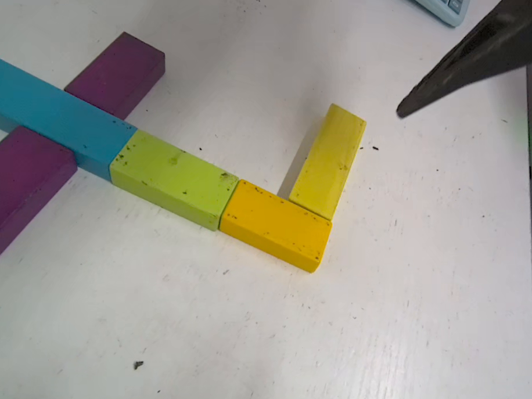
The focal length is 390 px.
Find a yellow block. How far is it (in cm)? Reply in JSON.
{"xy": [265, 220], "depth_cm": 21.8}
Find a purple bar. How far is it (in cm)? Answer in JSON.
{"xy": [126, 70], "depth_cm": 23.4}
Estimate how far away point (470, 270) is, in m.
0.272
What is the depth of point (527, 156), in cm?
35.5
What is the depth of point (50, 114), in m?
0.204
